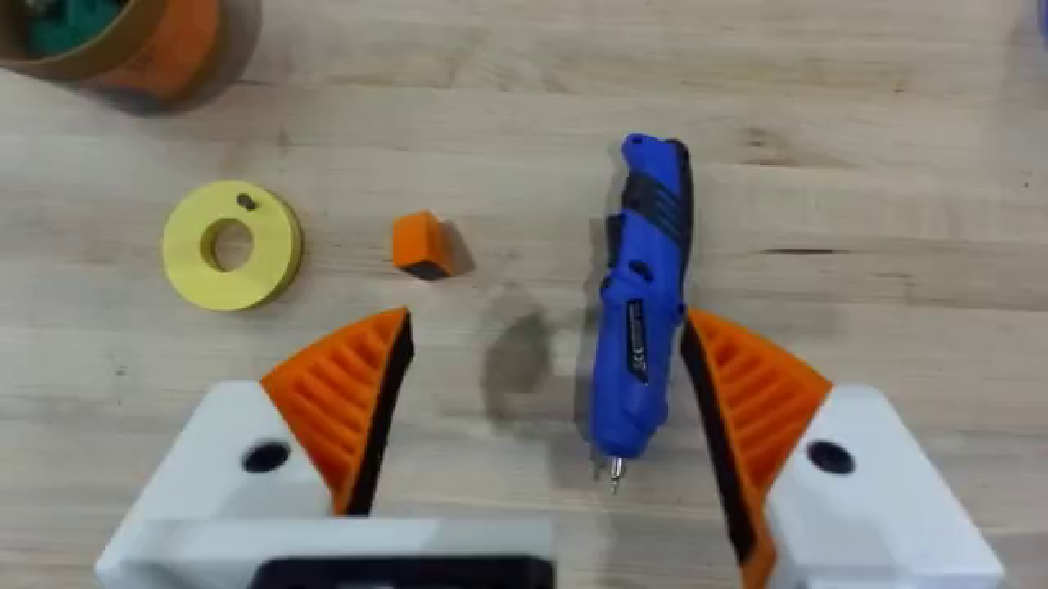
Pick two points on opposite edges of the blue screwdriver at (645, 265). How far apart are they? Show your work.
Physical size ≈ 20.4 cm
Edges: (629, 458), (656, 140)
Size in pixels = √((656 − 629)² + (458 − 140)²) = 319 px
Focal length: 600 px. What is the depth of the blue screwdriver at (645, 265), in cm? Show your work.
Distance from the camera = focal length × physical size / size in pixels = 600 × 20.4 / 319 = 38.4 cm
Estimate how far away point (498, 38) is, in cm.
43.5
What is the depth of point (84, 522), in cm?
41.3
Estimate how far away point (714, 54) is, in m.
0.432
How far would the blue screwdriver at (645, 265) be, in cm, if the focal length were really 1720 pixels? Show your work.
Distance from the camera = focal length × physical size / size in pixels = 1720 × 20.4 / 319 = 110.0 cm
